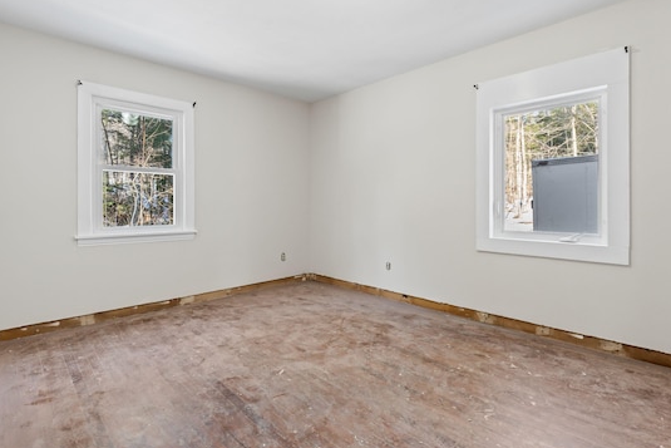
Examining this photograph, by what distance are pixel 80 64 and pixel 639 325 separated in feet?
17.0

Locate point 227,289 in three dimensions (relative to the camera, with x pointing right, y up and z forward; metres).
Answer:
(-1.34, -0.81, 4.59)

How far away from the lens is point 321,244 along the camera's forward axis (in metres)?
5.38

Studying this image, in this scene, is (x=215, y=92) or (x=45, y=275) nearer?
(x=45, y=275)

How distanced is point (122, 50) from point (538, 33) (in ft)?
12.8

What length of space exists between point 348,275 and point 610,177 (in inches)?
123

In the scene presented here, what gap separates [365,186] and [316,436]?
3322 millimetres

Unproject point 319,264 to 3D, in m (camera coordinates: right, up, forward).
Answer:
(-0.24, -0.58, 5.43)

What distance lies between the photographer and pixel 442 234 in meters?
3.93

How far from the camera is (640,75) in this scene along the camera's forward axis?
2.67 metres

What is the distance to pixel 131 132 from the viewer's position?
12.5ft

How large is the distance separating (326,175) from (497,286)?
274 cm

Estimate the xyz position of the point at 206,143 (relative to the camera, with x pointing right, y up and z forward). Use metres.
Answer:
(-1.54, 0.96, 4.32)

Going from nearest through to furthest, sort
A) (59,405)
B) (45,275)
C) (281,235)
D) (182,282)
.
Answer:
(59,405) → (45,275) → (182,282) → (281,235)

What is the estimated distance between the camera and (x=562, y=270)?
10.2 ft

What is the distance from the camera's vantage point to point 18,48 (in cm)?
306

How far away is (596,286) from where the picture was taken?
2.93 metres

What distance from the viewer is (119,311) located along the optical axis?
370 centimetres

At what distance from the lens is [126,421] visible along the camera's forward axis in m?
1.95

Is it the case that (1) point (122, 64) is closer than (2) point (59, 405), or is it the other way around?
(2) point (59, 405)

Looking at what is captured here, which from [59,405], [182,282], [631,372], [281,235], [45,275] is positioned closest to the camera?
[59,405]

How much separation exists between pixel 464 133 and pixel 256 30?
2225 mm

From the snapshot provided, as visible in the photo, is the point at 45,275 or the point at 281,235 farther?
the point at 281,235
